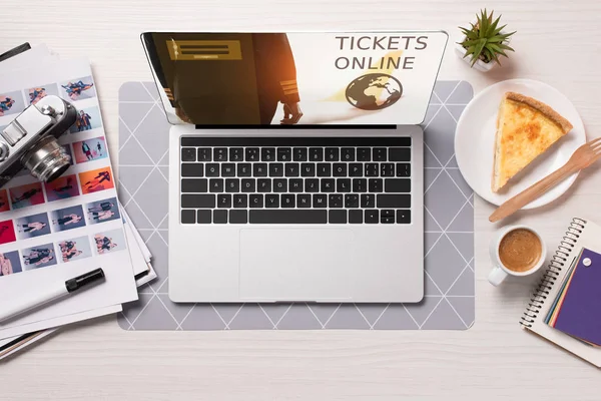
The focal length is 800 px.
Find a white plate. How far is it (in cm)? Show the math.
Location: (485, 142)
Endpoints: (455, 151), (584, 131)
Size in pixels = √((584 − 455)² + (151 − 131)²) = 131 px
Physical size ≈ 15.7 cm
Depth = focal length × physical size / size in pixels = 800 × 15.7 / 131 = 95.9 cm
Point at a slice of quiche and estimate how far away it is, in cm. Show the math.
Location: (523, 134)
Endpoints: (492, 187), (542, 102)
Size in pixels = √((542 − 492)² + (187 − 102)²) = 99 px
Physical size ≈ 11.8 cm
Depth = focal length × physical size / size in pixels = 800 × 11.8 / 99 = 95.4 cm
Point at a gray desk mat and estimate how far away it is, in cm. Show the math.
Location: (305, 316)
Endpoints: (130, 217), (473, 247)
Size in pixels = √((473 − 130)² + (247 − 217)²) = 344 px
Physical size ≈ 41.7 cm
Depth = focal length × physical size / size in pixels = 800 × 41.7 / 344 = 97.0 cm
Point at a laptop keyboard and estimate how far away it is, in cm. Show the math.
Location: (294, 179)
Endpoints: (182, 179), (409, 179)
Size in pixels = 409 − 182 = 227 px
Physical size ≈ 26.9 cm
Depth = focal length × physical size / size in pixels = 800 × 26.9 / 227 = 94.8 cm
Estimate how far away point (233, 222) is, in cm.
94.8
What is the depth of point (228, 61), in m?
0.827
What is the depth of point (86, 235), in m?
0.959
